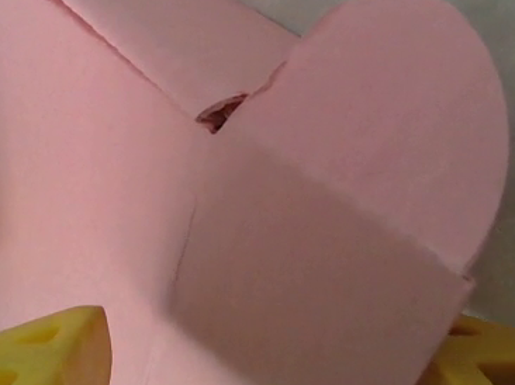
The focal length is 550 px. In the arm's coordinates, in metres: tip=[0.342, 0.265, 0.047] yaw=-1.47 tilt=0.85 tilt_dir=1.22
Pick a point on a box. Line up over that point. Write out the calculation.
Box: at (116, 181)
Spot straight below the gripper: (244, 335)
Offset right in the image ≈ -0.030 m
Offset up in the image ≈ 0.023 m
Image right, in the arm's axes = (cos(yaw), sin(yaw)) = (cos(-1.47), sin(-1.47)) = (0.101, -0.995)
Image up, in the arm's axes = (-sin(yaw), cos(yaw)) = (0.995, 0.101)
Move = offset right × image right + offset up × image up = -0.030 × (0.101, -0.995) + 0.023 × (0.995, 0.101) = (0.020, 0.032) m
New position = tip + move = (0.342, 0.265) + (0.020, 0.032) = (0.362, 0.297) m
Distance to move = √(0.020² + 0.032²) = 0.038 m
Lined up already (within 0.02 m)? 0.038 ≥ 0.02, so no
